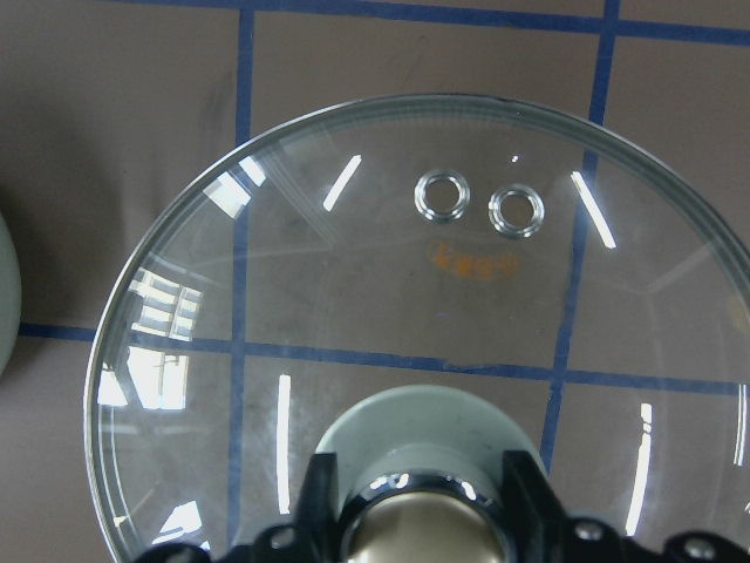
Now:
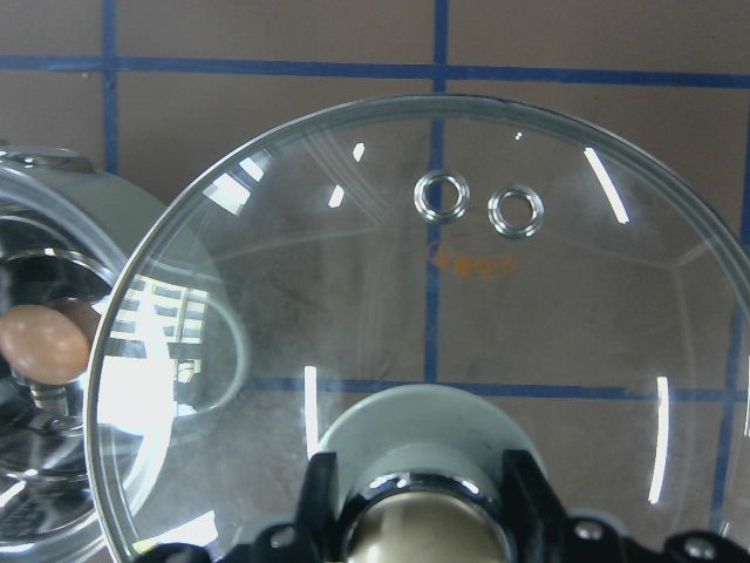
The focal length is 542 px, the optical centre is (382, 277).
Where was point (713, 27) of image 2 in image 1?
out of view
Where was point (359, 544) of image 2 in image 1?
moved
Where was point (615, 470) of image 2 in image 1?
hidden
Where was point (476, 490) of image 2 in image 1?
moved
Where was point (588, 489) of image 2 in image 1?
hidden
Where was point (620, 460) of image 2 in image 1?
hidden
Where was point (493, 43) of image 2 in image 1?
out of view
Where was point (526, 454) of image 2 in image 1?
on the gripper
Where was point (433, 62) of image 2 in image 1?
out of view
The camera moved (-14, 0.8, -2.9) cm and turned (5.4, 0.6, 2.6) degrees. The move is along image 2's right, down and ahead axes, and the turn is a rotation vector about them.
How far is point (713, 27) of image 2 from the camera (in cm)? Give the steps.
Same point in image 1: out of view, so can't triangulate
Depth ≈ 39.0 cm
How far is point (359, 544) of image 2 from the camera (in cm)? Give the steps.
Same point in image 1: it moved, so can't triangulate
Depth ≈ 12.8 cm
